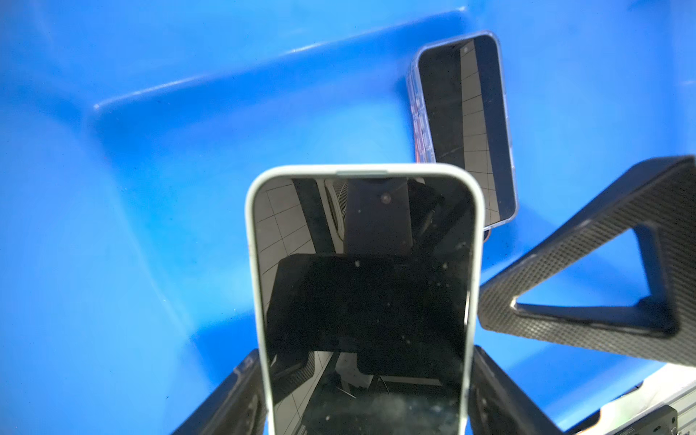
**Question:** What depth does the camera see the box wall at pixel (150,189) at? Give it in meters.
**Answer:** roughly 0.184 meters

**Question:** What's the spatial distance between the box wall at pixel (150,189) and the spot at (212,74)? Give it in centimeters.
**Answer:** roughly 9.3 centimeters

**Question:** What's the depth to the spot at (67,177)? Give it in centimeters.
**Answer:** roughly 16.6 centimeters

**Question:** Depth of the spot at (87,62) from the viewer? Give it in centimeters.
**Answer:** roughly 16.2 centimeters

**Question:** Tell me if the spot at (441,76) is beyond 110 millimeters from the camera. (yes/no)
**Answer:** yes

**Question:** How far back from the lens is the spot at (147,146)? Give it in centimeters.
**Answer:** roughly 18.0 centimeters

